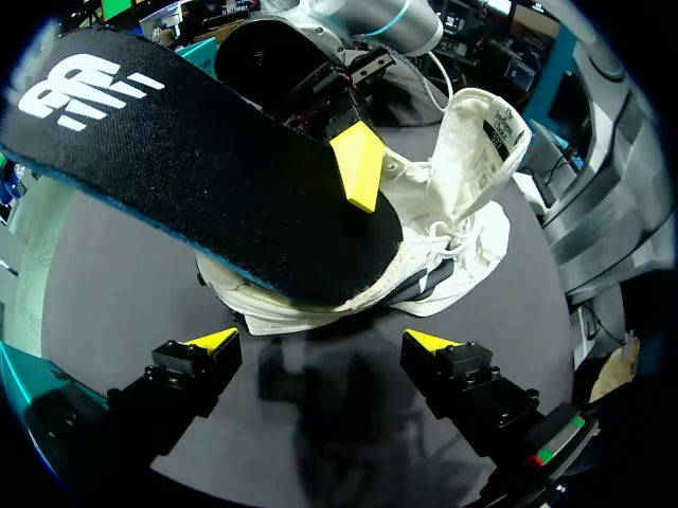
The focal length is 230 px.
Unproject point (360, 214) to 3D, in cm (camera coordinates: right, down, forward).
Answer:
(1.5, -2.0, 11.1)

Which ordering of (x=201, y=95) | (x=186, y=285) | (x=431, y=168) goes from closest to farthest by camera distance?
(x=201, y=95) → (x=431, y=168) → (x=186, y=285)

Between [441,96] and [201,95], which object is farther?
[441,96]

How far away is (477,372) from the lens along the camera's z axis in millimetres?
60

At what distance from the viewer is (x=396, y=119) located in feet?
1.11

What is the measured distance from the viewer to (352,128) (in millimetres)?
95

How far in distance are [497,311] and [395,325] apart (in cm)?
13.0

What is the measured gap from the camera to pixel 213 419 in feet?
0.46

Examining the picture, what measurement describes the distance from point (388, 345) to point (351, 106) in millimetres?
184

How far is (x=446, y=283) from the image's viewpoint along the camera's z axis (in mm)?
165

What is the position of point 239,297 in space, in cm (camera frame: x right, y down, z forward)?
(-5.2, 2.5, 11.8)

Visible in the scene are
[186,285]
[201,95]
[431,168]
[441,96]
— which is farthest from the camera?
[441,96]

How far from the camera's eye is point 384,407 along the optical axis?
0.516 feet

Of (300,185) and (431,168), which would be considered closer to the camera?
(300,185)

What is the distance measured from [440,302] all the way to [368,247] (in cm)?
10.6

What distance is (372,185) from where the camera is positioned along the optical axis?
0.10 metres

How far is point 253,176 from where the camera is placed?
0.230 feet

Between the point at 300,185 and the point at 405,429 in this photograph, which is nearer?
the point at 300,185

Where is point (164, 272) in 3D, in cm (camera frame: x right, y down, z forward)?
(-18.4, 2.1, 19.7)

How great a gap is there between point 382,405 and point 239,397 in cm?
12.5

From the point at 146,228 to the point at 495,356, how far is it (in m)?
0.45

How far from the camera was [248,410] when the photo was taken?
0.15 m

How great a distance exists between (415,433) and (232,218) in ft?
0.72
